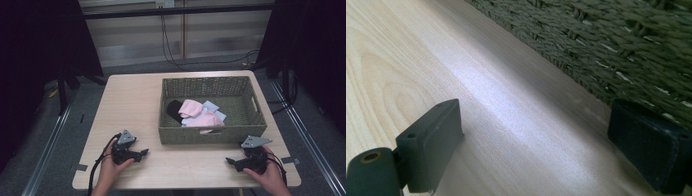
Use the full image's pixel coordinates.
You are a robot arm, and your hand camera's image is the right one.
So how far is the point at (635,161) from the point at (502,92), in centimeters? 7.7
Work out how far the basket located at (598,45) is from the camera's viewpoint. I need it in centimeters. 8.8
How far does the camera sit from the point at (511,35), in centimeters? 13.7
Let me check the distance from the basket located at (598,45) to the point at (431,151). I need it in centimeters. 8.8
